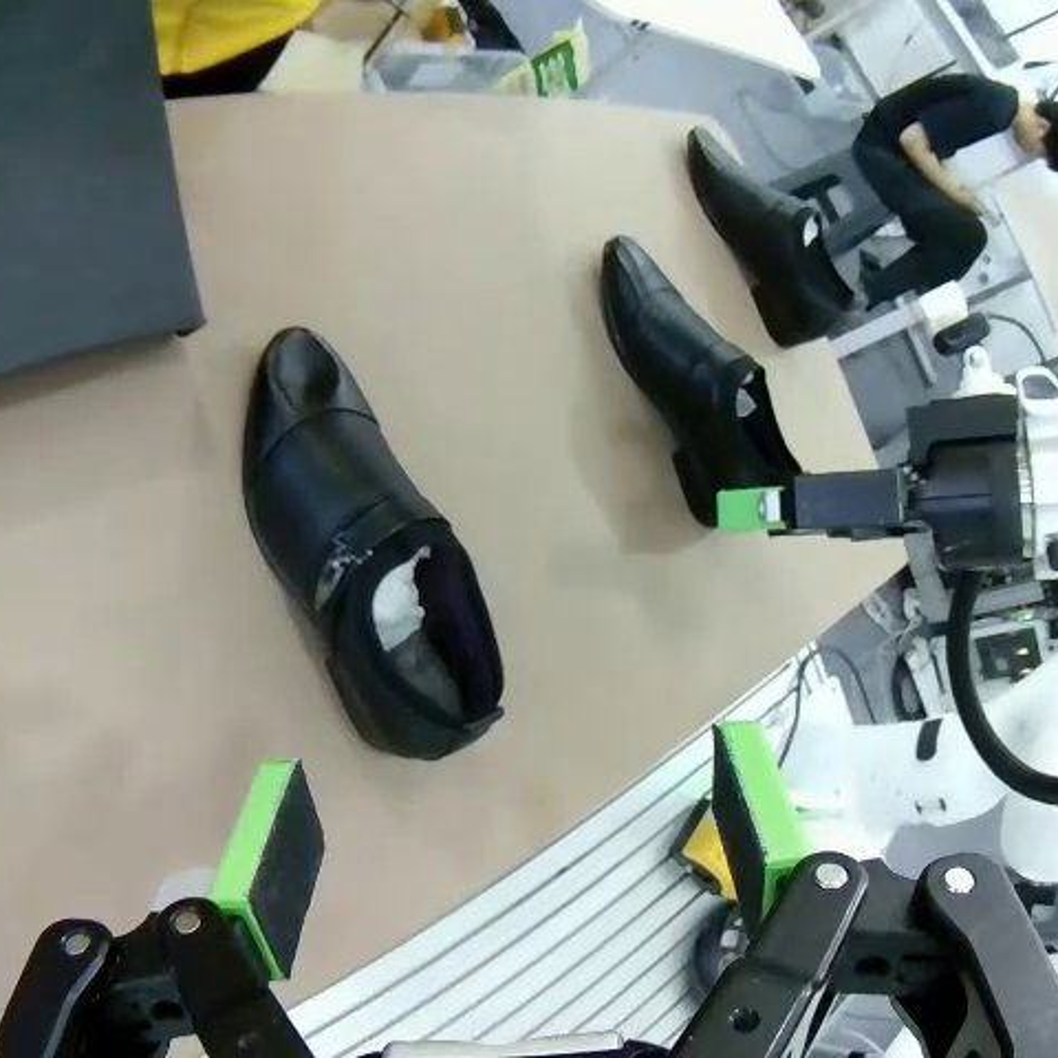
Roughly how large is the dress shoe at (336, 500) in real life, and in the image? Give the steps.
True size: about 25.9 cm
Edges: (261, 360), (466, 743)
Size in the image = sqrt((466 - 261)^2 + (743 - 360)^2) = 434 px
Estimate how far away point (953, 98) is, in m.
1.851
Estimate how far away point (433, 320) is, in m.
0.576
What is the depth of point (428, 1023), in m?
0.586
